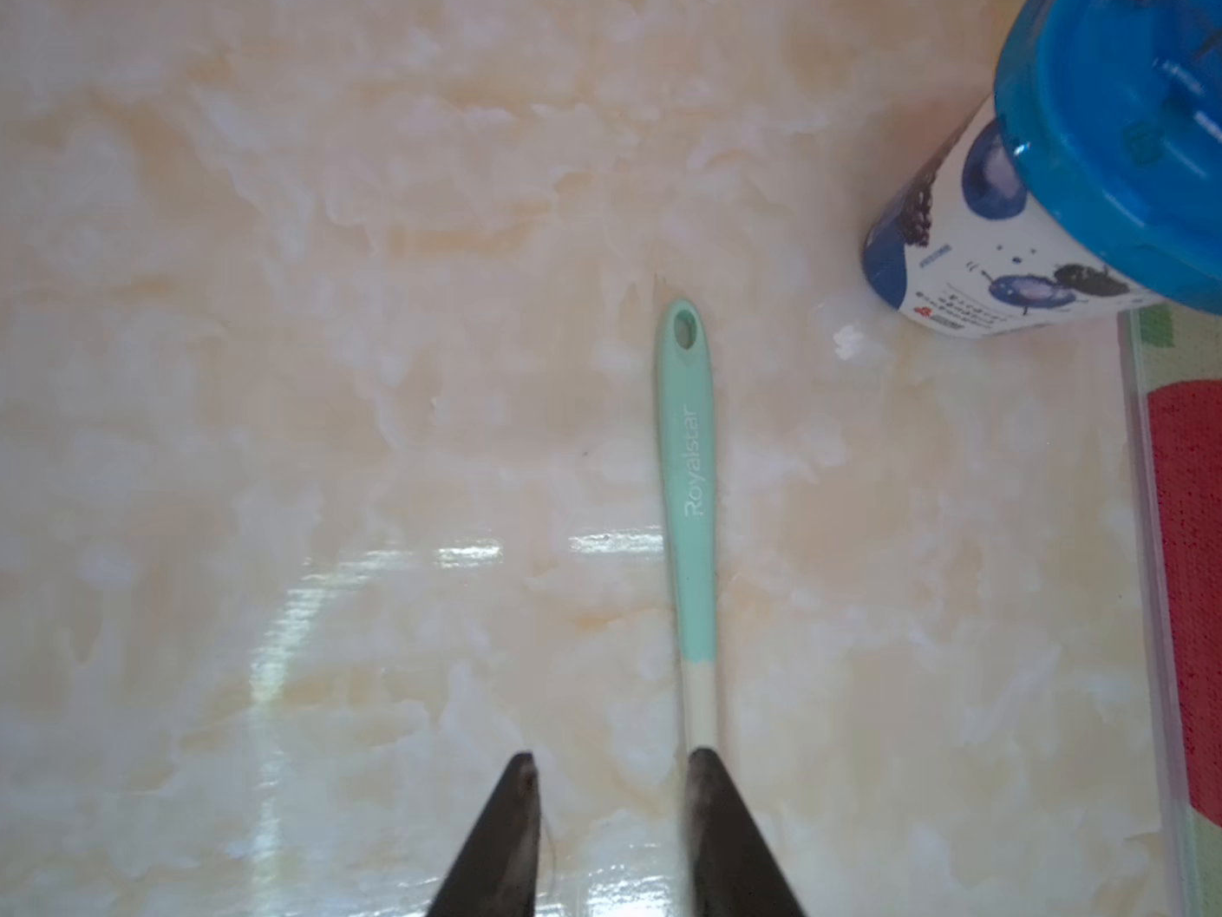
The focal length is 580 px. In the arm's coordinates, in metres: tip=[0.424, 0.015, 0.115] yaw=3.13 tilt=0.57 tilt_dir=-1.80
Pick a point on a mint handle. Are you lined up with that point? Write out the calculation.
Mint handle: pixel (689, 455)
Where the gripper would land: (567, 643)
Error right in the image ≈ 0.041 m
Error up in the image ≈ 0.061 m
Image right, in the arm's axes = (cos(yaw), sin(yaw)) = (cos(3.13), sin(3.13)) = (-1.000, 0.012)
Image up, in the arm's axes = (-sin(yaw), cos(yaw)) = (-0.012, -1.000)
Move = error right × image right + error up × image up = 0.041 × (-1.000, 0.012) + 0.061 × (-0.012, -1.000) = (-0.042, -0.061) m
Target = tip + move = (0.424, 0.015) + (-0.042, -0.061) = (0.382, -0.046) m
Distance to move = √((-0.042)² + (-0.061)²) = 0.074 m
Lined up (within 0.02 m)? 0.074 ≥ 0.02, so no
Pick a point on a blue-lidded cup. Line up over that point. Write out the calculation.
Blue-lidded cup: pixel (1123, 177)
Where the gripper would land: (567, 643)
Error right in the image ≈ 0.111 m
Error up in the image ≈ 0.110 m
Image right, in the arm's axes = (cos(yaw), sin(yaw)) = (cos(3.13), sin(3.13)) = (-1.000, 0.012)
Image up, in the arm's axes = (-sin(yaw), cos(yaw)) = (-0.012, -1.000)
Move = error right × image right + error up × image up = 0.111 × (-1.000, 0.012) + 0.110 × (-0.012, -1.000) = (-0.112, -0.109) m
Target = tip + move = (0.424, 0.015) + (-0.112, -0.109) = (0.312, -0.094) m
Distance to move = √((-0.112)² + (-0.109)²) = 0.156 m
Lined up to begin with (within 0.02 m)? 0.156 ≥ 0.02, so no
